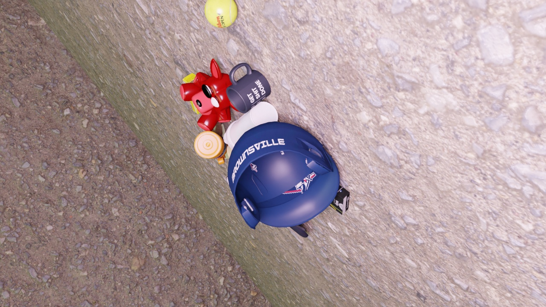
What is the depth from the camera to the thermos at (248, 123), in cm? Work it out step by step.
Edge pixels: (223, 139), (275, 108)
Real span across the line of sight ≈ 16.0 cm
Apparent span = √((275 − 223)² + (139 − 108)²) = 61 px
Focal length ≈ 390 px
Depth = focal length × real span ÷ apparent span = 390 × 16.0 ÷ 61 = 102.3 cm
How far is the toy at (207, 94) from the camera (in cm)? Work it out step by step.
Edge pixels: (198, 72), (229, 122)
Real span across the line of sight ≈ 15.9 cm
Apparent span = √((229 − 198)² + (122 − 72)²) = 59 px
Depth = focal length × real span ÷ apparent span = 390 × 15.9 ÷ 59 = 105.1 cm
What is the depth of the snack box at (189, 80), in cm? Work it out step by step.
Edge pixels: (192, 73), (196, 114)
Real span across the line of sight ≈ 13.3 cm
Apparent span = √((196 − 192)² + (114 − 73)²) = 41 px
Depth = focal length × real span ÷ apparent span = 390 × 13.3 ÷ 41 = 126.5 cm
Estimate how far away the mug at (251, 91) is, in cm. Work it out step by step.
Edge pixels: (232, 67), (259, 102)
Real span across the line of sight ≈ 10.0 cm
Apparent span = √((259 − 232)² + (102 − 67)²) = 44 px
Depth = focal length × real span ÷ apparent span = 390 × 10.0 ÷ 44 = 88.6 cm
